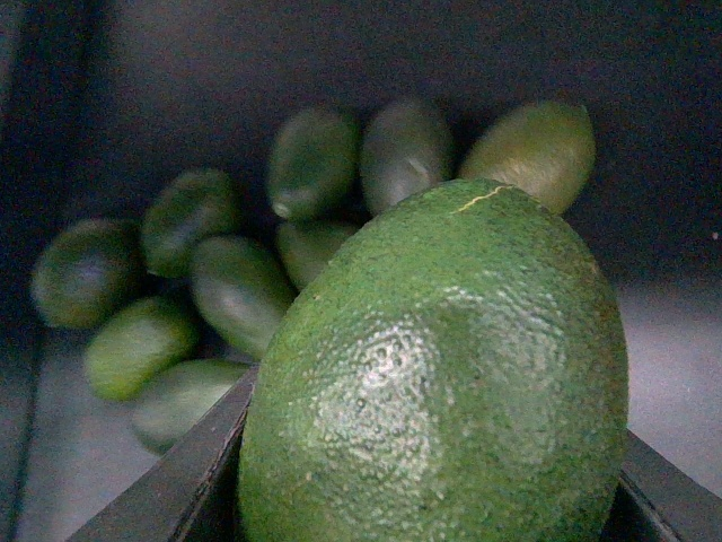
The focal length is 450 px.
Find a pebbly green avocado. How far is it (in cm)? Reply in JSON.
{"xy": [440, 374], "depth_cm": 5.8}
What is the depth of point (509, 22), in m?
0.32
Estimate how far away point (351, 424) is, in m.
0.06
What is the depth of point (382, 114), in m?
0.29
